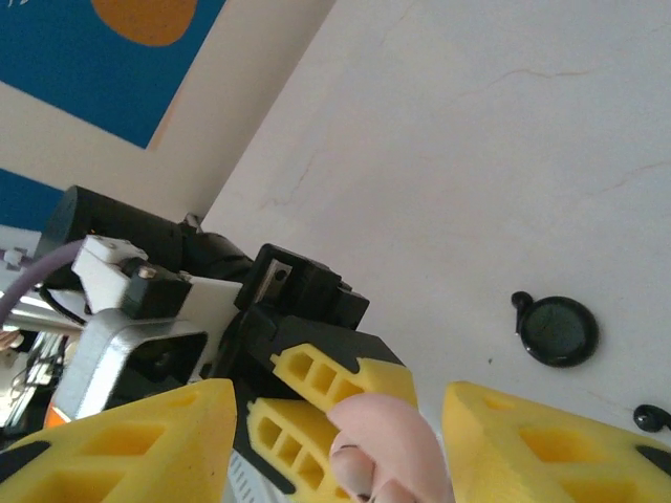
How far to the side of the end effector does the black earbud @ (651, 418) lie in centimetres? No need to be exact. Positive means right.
18

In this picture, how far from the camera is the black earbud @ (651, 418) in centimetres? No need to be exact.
24

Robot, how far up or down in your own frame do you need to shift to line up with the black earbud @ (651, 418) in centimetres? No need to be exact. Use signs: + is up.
-12

